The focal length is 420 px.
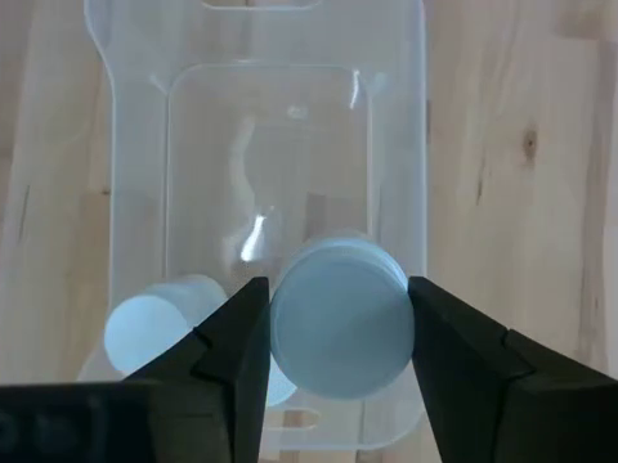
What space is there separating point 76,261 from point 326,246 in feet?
0.65

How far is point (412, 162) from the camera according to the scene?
0.24 meters

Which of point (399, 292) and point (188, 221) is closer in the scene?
point (399, 292)

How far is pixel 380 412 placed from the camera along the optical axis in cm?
23.7

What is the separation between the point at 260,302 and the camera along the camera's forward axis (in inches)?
3.51

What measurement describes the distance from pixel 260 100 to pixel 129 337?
0.488 feet

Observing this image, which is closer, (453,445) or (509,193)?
(453,445)

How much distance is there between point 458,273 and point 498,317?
0.112ft

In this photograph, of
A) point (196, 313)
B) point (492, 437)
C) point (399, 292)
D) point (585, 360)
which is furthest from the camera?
point (585, 360)

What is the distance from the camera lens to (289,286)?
97 millimetres

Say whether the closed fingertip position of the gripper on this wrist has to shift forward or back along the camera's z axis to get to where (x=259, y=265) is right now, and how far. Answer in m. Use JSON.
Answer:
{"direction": "forward", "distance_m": 0.130}

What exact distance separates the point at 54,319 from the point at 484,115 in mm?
275

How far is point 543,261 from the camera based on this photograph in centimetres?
24.0

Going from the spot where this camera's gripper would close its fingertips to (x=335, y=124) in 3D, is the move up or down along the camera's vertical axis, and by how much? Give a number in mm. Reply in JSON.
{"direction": "up", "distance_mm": 81}

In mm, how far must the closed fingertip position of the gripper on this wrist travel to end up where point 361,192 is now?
140

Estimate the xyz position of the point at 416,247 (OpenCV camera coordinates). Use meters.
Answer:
(0.062, 0.009, 0.241)

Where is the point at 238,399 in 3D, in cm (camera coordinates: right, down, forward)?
(-1.2, 2.8, 7.1)

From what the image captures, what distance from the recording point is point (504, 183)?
9.52 inches

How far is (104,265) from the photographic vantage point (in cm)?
23.9

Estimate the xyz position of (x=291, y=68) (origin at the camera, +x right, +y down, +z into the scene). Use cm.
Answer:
(-1.0, -9.5, 24.3)

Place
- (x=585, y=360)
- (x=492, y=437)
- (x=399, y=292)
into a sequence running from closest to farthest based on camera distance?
(x=492, y=437) → (x=399, y=292) → (x=585, y=360)

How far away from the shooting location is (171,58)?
24.3 centimetres

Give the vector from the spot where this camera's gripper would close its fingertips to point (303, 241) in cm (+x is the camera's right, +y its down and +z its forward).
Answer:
(-1.4, -1.3, 13.1)

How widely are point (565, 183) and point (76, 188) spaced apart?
11.18 inches

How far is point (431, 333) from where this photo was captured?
89mm

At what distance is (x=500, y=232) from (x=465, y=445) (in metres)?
0.19
